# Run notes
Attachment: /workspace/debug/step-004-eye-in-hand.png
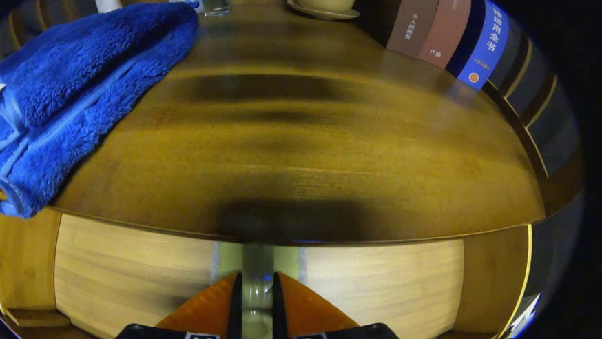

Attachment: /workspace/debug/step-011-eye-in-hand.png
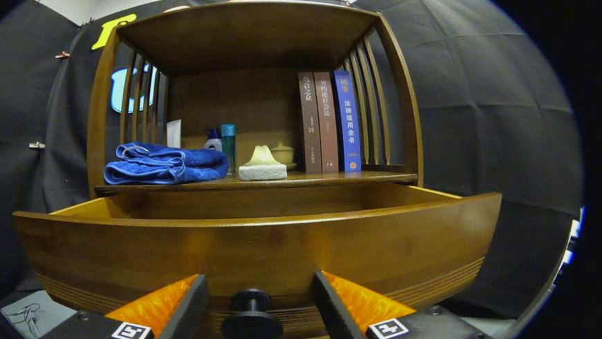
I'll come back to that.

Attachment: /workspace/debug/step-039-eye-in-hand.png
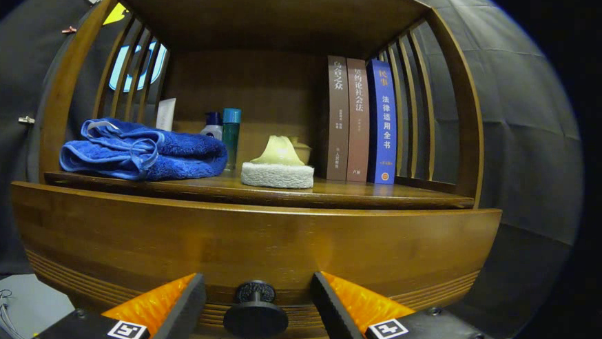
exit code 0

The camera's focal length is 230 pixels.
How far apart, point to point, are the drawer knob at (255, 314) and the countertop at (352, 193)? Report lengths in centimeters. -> About 14.5 cm, straight-line.
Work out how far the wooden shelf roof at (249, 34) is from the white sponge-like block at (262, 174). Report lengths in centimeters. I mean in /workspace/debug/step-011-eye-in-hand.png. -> It's about 39.4 cm.
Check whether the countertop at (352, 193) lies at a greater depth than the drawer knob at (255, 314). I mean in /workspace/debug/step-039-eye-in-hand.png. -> Yes.
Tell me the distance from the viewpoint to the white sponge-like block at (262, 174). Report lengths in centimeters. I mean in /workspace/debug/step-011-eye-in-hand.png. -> Roughly 32.0 cm.
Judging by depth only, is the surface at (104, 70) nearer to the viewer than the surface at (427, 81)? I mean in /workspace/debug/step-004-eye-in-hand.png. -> Yes.
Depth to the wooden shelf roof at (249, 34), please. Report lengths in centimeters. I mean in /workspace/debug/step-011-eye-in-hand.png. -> Looks like 42.9 cm.
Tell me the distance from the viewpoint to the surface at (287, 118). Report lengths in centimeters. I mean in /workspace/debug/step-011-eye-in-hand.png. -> Close to 65.6 cm.
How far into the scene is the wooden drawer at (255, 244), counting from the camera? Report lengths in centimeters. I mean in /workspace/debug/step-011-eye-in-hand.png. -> Roughly 13.1 cm.
